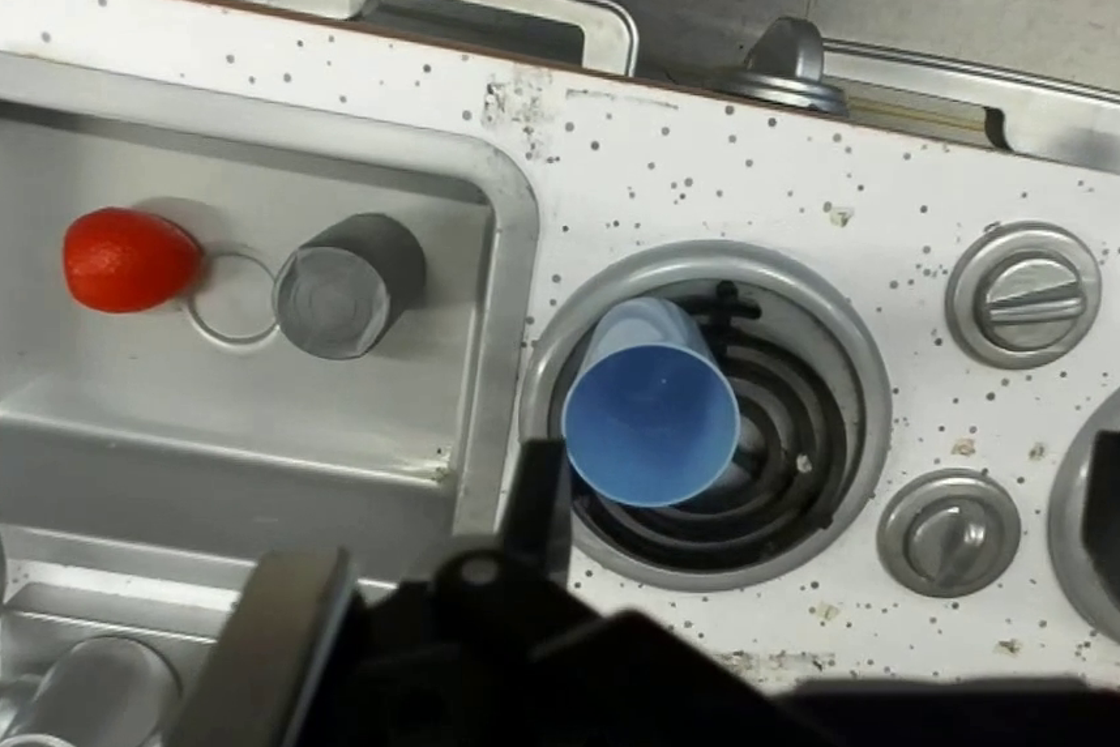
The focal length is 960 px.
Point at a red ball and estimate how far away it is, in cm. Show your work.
Pixel: (129, 263)
Edges: (135, 209), (135, 312)
Size in pixels = 312 − 209 = 103 px
True size ≈ 4.0 cm
Distance = focal length × true size / size in pixels = 960 × 4.0 / 103 = 37.3 cm
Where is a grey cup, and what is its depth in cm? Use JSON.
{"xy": [338, 295], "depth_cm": 33.7}
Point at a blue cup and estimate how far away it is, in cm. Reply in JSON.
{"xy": [652, 427], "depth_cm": 26.0}
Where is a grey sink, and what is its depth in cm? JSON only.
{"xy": [162, 395], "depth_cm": 41.3}
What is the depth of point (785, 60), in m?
0.345
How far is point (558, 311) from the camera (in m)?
0.333
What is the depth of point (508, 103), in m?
0.312
